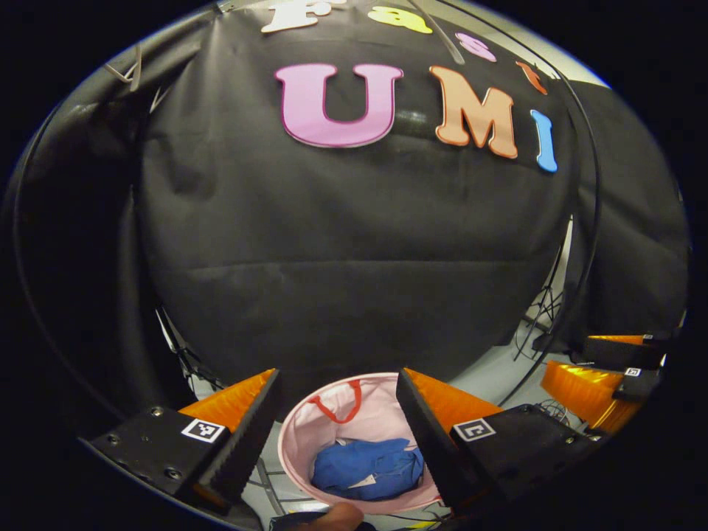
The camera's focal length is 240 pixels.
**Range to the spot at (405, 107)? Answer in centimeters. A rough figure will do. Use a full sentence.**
From the viewpoint of this photo, the spot at (405, 107) is 43 cm away.

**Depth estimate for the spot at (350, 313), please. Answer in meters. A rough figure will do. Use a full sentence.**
The camera is separated from the spot at (350, 313) by 0.57 m.

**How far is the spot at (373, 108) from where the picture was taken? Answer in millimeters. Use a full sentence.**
Along the camera's viewing axis, the spot at (373, 108) is 425 mm out.

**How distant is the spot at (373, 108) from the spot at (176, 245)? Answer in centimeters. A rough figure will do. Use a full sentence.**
A string stretched from the spot at (176, 245) to the spot at (373, 108) would measure 55 cm.

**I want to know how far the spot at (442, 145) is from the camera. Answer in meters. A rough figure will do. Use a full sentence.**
Relative to the camera, the spot at (442, 145) sits at a depth of 0.48 m.

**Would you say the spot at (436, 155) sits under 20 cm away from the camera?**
no

